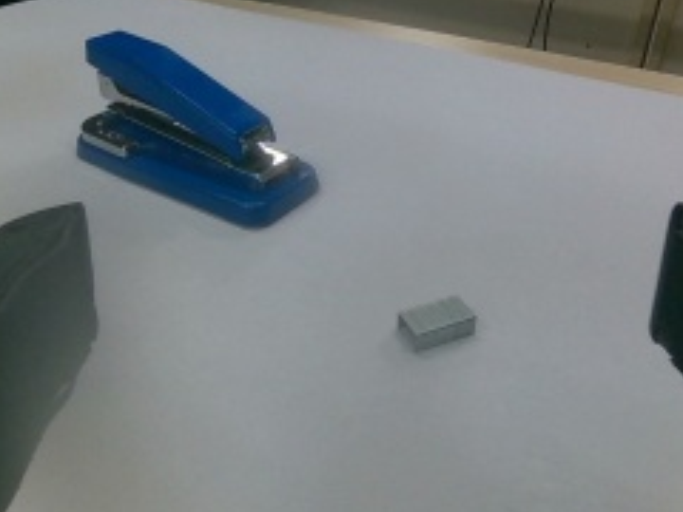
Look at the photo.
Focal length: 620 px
Could you tell me the width of the blue stapler at <180, 137>, in cm? Round it. Just the number.
6

How far off is the blue stapler at <180, 137> from whoever took this picture, in cm? Round it. Just the number.
30

